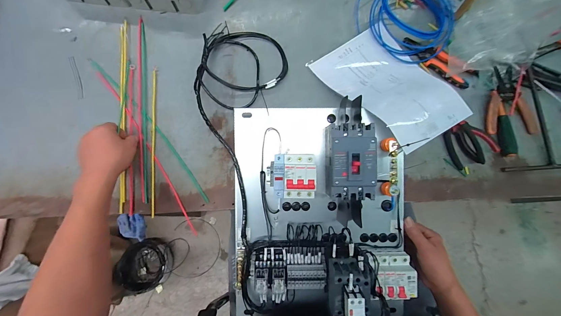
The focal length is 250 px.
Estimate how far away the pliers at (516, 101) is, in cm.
53.0
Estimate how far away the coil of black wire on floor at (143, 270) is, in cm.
100.9
